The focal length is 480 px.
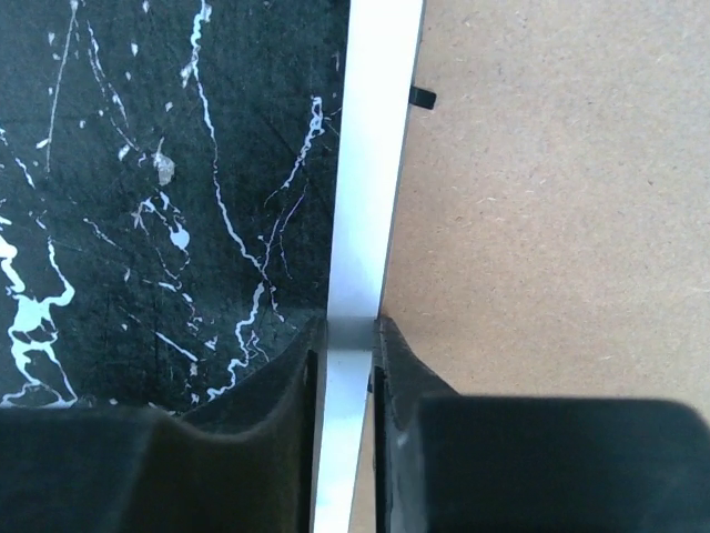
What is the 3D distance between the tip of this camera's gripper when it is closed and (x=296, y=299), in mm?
22

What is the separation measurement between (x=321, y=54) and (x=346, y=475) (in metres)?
0.147

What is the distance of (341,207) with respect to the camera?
13.5 centimetres

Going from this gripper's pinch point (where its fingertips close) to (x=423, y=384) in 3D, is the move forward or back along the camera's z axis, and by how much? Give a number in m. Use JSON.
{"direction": "back", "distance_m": 0.060}

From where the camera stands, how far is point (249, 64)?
4.79 inches

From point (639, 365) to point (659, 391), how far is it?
0.018 meters

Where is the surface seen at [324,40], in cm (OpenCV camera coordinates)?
(-0.7, -5.5, 11.8)

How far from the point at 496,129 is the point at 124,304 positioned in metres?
0.129

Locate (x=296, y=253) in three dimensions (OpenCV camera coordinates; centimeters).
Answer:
(-1.8, -0.4, 15.0)

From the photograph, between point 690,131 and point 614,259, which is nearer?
point 690,131

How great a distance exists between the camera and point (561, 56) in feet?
0.387

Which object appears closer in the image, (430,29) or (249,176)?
(430,29)

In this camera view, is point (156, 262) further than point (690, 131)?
Yes

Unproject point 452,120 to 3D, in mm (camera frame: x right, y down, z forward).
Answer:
(26, -39, 127)

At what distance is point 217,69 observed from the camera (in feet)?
0.402

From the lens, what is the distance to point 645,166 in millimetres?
132

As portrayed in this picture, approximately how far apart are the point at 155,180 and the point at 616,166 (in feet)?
0.428

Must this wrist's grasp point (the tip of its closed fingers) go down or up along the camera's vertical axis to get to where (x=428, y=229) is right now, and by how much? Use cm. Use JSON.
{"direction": "up", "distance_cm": 3.0}

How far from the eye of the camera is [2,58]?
0.122 meters

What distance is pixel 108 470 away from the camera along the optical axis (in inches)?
1.23

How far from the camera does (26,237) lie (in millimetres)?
149

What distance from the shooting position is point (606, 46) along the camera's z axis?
0.117 meters

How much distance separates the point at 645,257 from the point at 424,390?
0.103 m

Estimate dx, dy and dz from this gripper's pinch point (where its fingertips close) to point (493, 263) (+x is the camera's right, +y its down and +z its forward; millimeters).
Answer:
(45, -20, 1)
